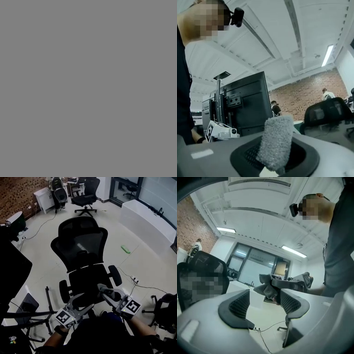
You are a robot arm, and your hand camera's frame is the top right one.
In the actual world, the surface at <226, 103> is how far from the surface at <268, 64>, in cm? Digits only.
218.1
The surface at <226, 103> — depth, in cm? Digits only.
71.4
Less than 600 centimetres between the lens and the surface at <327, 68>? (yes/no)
yes
